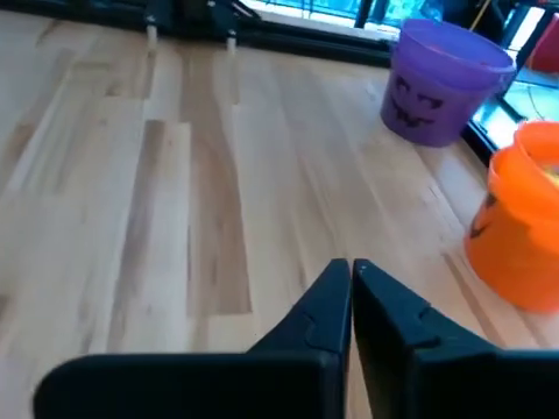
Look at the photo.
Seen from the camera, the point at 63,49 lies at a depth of 475mm.
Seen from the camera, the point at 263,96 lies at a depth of 484mm.
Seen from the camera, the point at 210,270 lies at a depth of 283mm.
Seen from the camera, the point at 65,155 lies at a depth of 344mm.
